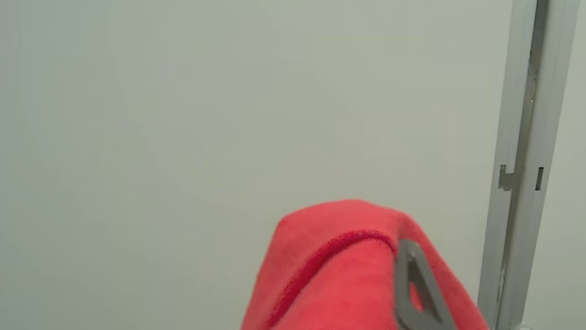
What depth does the camera see pixel (456, 242) at?
(A) 54.6 inches
(B) 12.3 inches
(C) 5.9 inches
(D) 26.0 inches

(D) 26.0 inches

What depth does the camera see pixel (211, 93) at?
(A) 69.4 inches
(B) 26.5 inches
(C) 42.9 inches

(B) 26.5 inches

What depth does the camera see pixel (516, 38) at?
(A) 13.7 inches
(B) 23.7 inches

(B) 23.7 inches

What depth does the camera see pixel (156, 229) at?
(A) 12.5 inches
(B) 28.3 inches
(C) 18.8 inches

(B) 28.3 inches

What depth does the camera see pixel (548, 31) at?
(A) 11.4 inches
(B) 33.1 inches
(C) 16.3 inches
(D) 23.2 inches

(D) 23.2 inches

What depth does the camera see pixel (559, 35) at?
(A) 7.5 inches
(B) 13.2 inches
(C) 23.2 inches
(D) 40.8 inches

(C) 23.2 inches

